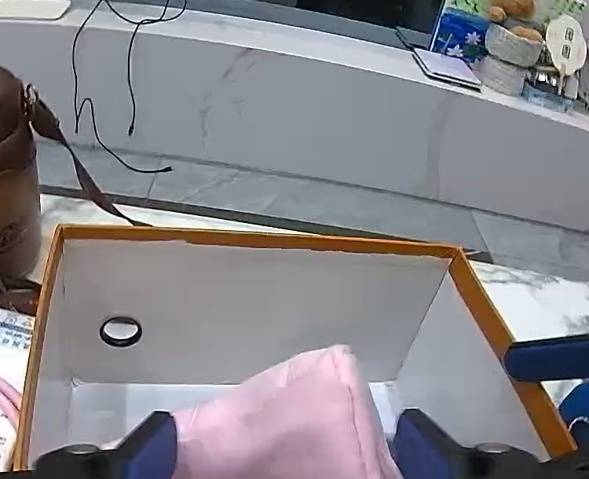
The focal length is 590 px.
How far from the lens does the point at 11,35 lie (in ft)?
3.865

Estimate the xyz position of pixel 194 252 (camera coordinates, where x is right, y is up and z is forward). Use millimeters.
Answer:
(-49, -6, 285)

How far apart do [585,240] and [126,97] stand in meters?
1.263

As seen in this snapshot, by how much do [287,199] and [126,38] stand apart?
1.702 ft

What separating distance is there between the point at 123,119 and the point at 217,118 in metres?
0.221

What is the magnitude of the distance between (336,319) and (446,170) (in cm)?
117.3

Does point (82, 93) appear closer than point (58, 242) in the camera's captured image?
No

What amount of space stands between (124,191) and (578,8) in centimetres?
127.7

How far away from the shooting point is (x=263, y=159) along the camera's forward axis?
4.589 ft

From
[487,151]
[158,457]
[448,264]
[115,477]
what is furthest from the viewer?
[487,151]

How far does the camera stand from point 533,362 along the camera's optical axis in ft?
0.753

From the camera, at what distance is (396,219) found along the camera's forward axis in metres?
1.371

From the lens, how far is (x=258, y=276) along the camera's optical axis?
302mm

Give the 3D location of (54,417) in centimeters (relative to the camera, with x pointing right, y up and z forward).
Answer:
(-10.9, -7.9, 24.2)

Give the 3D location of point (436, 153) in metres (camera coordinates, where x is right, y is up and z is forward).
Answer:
(0.345, 0.213, 1.401)

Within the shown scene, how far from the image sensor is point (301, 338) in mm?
335

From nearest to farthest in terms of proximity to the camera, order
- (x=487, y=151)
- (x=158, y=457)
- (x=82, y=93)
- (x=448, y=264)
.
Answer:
(x=158, y=457), (x=448, y=264), (x=82, y=93), (x=487, y=151)

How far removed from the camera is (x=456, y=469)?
0.333 ft

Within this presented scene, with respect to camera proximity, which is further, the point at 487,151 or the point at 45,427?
the point at 487,151

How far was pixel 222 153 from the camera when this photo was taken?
4.542ft

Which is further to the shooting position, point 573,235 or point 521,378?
point 573,235

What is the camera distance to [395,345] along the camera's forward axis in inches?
13.95

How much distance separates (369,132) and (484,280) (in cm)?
90.7
